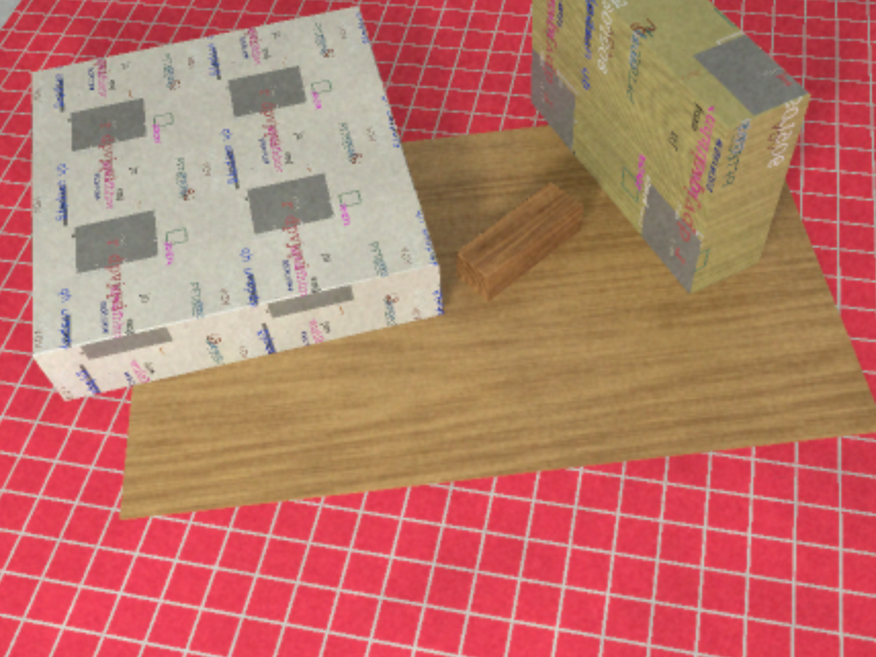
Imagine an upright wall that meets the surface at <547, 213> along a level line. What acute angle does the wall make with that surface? ~89°
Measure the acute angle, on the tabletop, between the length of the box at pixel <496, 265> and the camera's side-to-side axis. ~42°
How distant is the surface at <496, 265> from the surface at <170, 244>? ~18.3 cm
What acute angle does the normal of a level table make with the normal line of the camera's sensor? ~37°
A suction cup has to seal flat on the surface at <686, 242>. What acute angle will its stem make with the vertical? ~90°
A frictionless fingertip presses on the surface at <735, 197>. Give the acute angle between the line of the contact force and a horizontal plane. ~0°
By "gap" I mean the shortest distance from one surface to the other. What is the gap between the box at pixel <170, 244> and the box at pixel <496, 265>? ~1.4 cm
